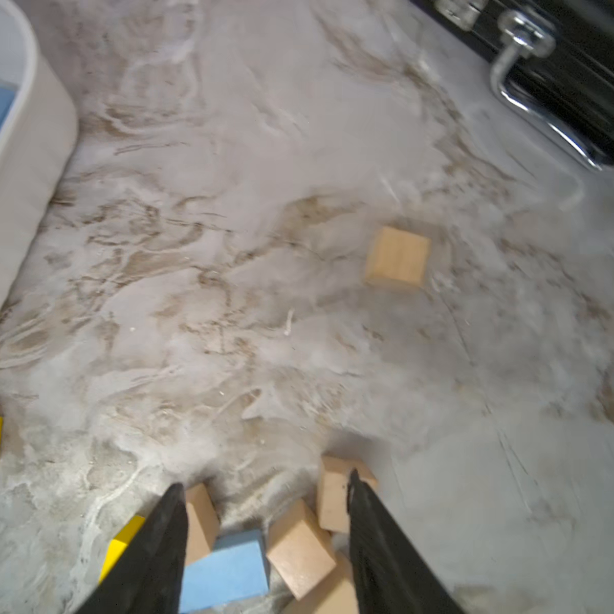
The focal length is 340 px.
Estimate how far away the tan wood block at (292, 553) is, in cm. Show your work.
True size: about 3.3 cm
Opposite edges: (274, 567), (324, 531)
Size in pixels = sqrt((324 - 274)^2 + (567 - 531)^2) = 62 px
Depth = focal length * true size / size in pixels = 340 * 3.3 / 62 = 18.1 cm
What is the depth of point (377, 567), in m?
0.072
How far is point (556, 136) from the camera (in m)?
0.240
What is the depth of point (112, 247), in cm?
25.1
